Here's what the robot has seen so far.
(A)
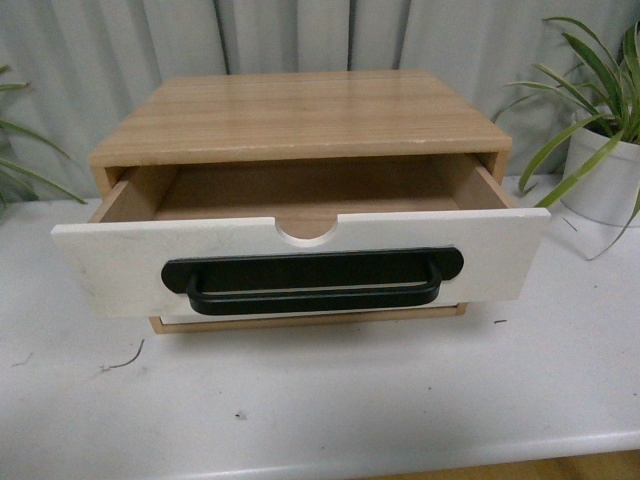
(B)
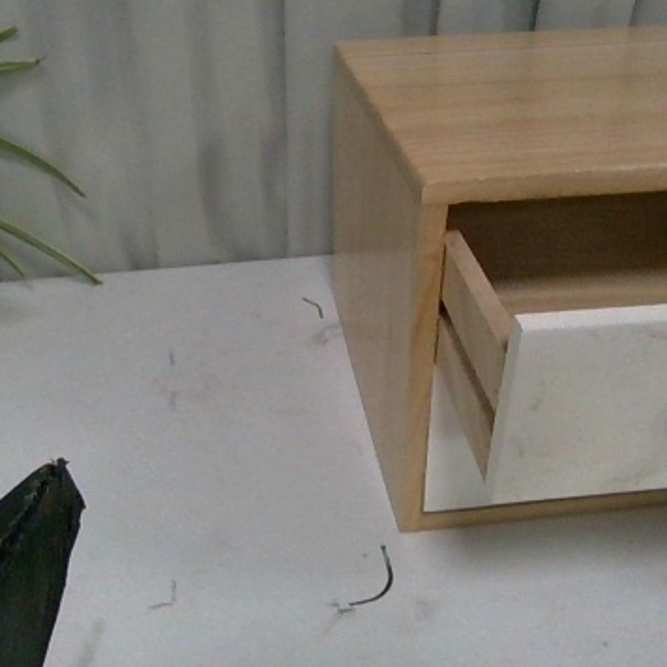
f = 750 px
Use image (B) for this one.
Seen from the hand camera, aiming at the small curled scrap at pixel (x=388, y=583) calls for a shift down.
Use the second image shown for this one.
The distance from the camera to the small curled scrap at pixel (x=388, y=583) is 38 cm.
